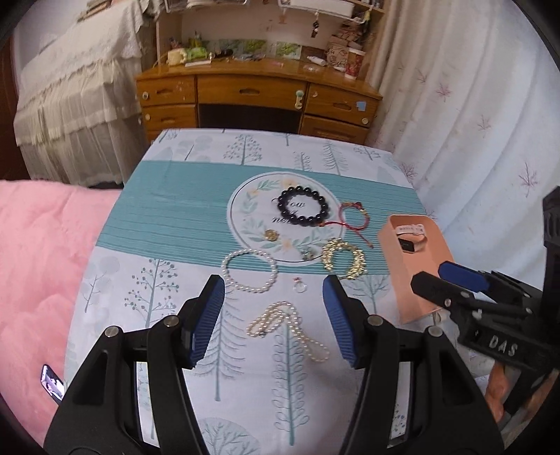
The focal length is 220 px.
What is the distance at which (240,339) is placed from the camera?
0.24 m

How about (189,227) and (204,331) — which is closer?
(204,331)

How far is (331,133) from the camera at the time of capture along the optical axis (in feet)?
3.18

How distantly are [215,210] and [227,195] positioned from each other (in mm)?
39

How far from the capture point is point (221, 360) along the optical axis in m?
0.22

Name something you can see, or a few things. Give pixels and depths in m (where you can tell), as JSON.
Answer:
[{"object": "pink blanket", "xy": [39, 263]}, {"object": "gold chain bracelet", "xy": [345, 258]}, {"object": "pink tray", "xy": [417, 266], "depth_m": 0.324}, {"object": "white curtain", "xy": [473, 105]}, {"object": "wooden desk", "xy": [256, 95], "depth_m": 0.845}, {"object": "red cord bracelet", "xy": [352, 218]}]

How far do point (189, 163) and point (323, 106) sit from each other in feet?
2.36

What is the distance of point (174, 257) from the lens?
0.29 m

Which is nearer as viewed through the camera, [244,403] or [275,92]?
[244,403]

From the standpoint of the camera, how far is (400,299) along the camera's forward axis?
27.5 cm

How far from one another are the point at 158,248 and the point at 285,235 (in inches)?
7.99

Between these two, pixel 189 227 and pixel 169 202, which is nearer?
pixel 189 227

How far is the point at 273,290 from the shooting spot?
28.2cm

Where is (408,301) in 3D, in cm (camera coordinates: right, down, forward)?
(19.7, 11.9, 25.4)

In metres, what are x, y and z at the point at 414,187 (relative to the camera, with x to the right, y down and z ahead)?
(0.480, -0.113, 0.618)

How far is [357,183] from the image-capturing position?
446 mm

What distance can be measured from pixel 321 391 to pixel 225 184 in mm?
374

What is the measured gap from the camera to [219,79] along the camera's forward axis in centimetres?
78.4
